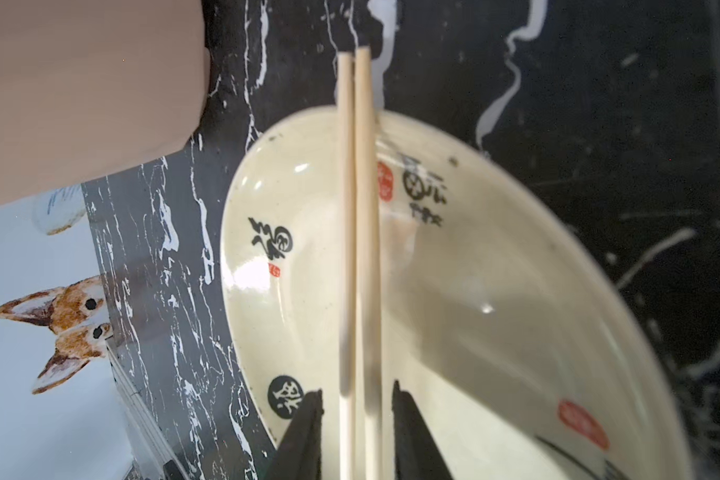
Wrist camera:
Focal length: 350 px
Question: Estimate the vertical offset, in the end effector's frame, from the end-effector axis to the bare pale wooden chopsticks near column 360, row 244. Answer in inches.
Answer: up: 1.4

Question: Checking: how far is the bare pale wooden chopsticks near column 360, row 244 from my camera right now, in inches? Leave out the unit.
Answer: 3.9

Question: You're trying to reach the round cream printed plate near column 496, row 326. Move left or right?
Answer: right

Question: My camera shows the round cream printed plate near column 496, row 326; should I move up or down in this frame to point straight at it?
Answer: up

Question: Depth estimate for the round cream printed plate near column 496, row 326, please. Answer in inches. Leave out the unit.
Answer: 3.4

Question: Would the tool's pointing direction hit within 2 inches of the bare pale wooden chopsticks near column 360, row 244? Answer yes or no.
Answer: yes

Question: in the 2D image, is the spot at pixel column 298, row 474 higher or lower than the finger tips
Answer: lower

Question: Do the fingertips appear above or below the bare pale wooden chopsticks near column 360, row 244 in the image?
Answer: below

